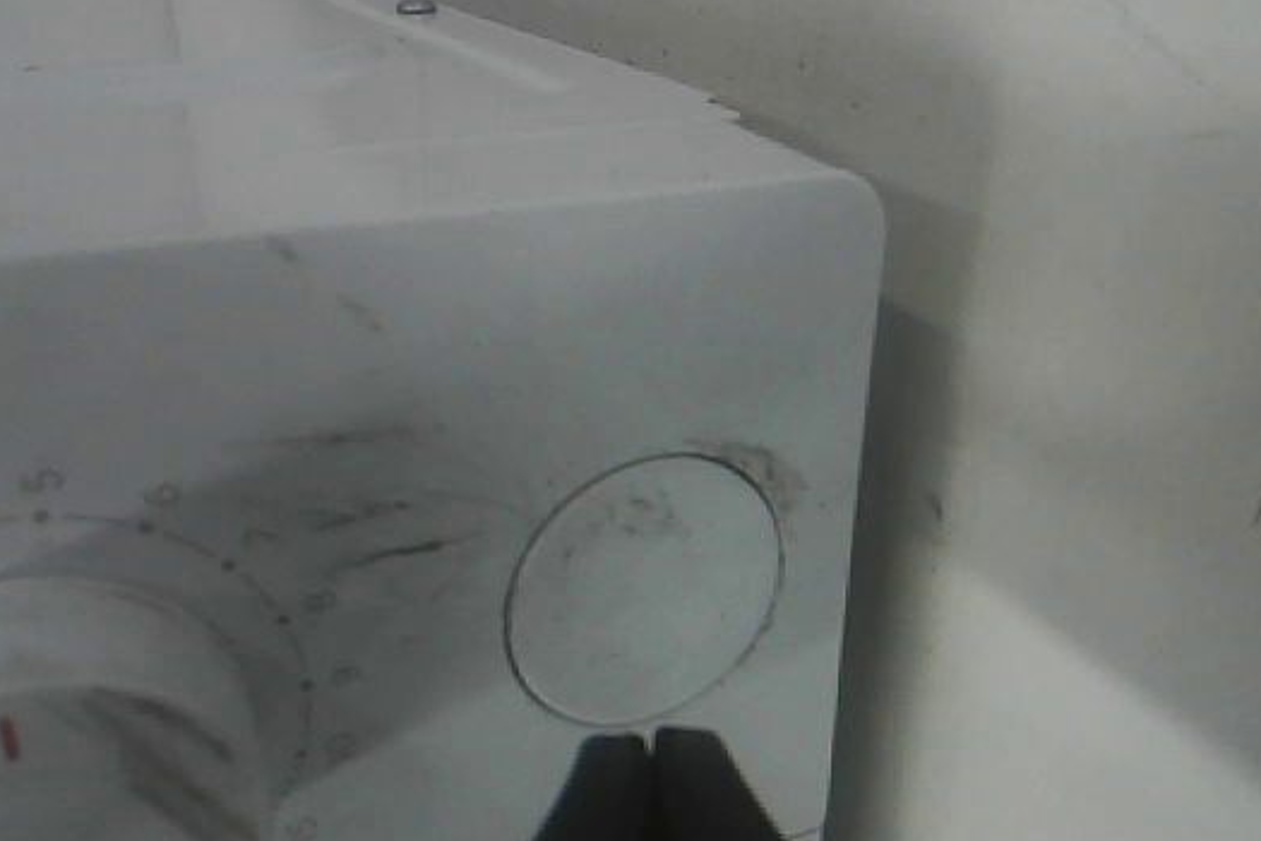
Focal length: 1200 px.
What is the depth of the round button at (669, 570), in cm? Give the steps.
Actual span ≈ 3.5 cm
Endpoints: (524, 686), (766, 493)
Span in the image = sqrt((766 - 524)^2 + (686 - 493)^2) = 310 px
Distance = focal length * actual span / span in the image = 1200 * 3.5 / 310 = 13.5 cm
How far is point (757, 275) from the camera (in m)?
0.13
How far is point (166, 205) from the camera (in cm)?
10.9
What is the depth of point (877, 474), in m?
0.17
